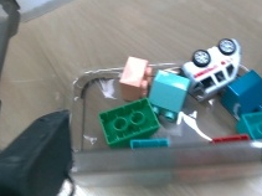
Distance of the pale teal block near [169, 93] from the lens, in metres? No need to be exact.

about 0.25 m

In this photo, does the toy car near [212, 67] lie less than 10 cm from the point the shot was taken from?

no

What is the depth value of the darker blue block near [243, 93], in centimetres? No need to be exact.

about 24 cm

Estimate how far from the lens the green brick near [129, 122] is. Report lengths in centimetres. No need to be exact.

about 24 cm

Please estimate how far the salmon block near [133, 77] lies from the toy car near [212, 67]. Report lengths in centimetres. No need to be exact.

about 7 cm

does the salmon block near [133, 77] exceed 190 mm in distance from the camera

yes

